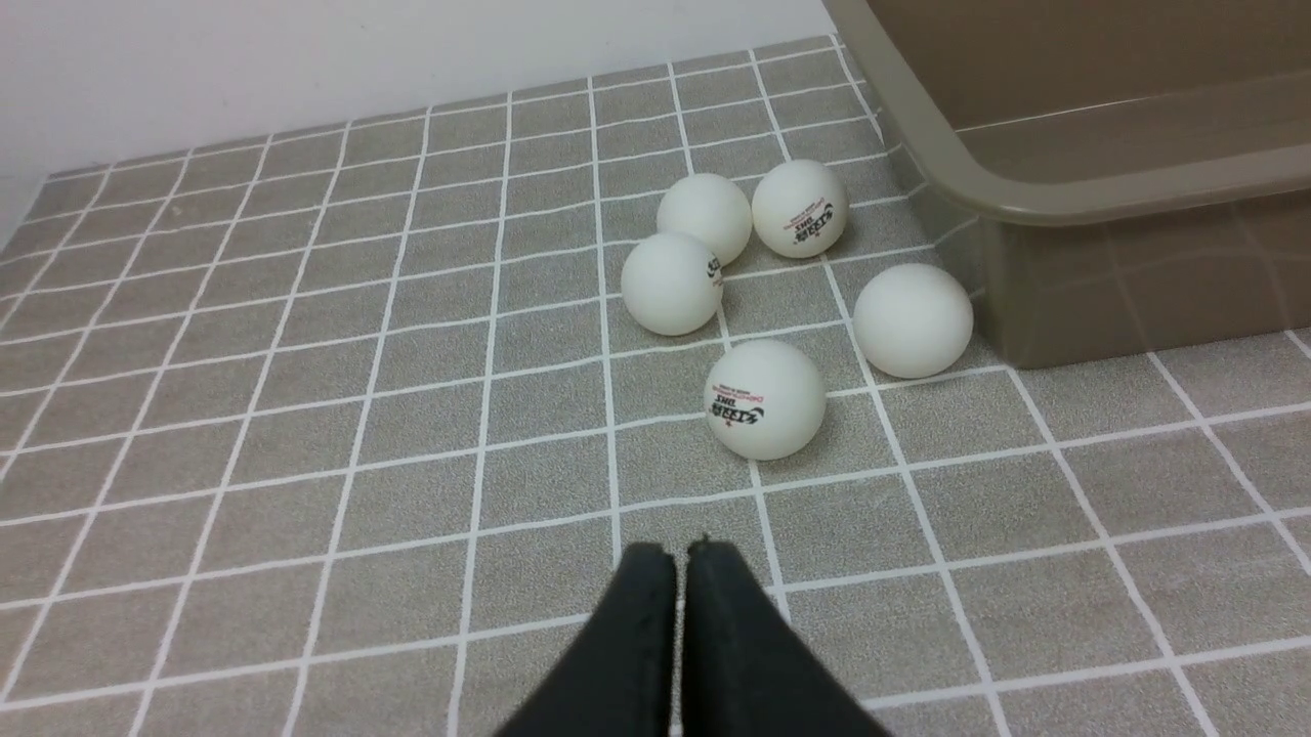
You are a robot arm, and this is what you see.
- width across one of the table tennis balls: 41 millimeters
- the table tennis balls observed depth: 296 millimeters
